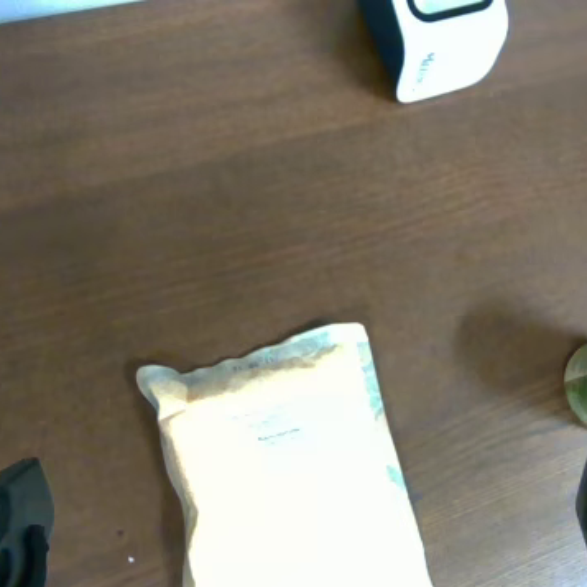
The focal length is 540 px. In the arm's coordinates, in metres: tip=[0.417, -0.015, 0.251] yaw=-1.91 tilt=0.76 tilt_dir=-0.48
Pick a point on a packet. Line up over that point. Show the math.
Packet: at (275, 433)
Going straight down, the gripper lands at: (263, 466)
Error right in the image ≈ 0.006 m
Error up in the image ≈ 0.019 m
Image right, in the arm's axes = (cos(yaw), sin(yaw)) = (cos(-1.91), sin(-1.91)) = (-0.333, -0.943)
Image up, in the arm's axes = (-sin(yaw), cos(yaw)) = (0.943, -0.333)
Move = error right * image right + error up * image up = 0.006 * (-0.333, -0.943) + 0.019 * (0.943, -0.333) = (0.016, -0.012) m
Target = tip + move = (0.417, -0.015) + (0.016, -0.012) = (0.433, -0.027) m
Distance to move = sqrt(0.016^2 + (-0.012)^2) = 0.02000 m
Already lined up (within 0.02 m)? 0.02000 >= 0.02, so no
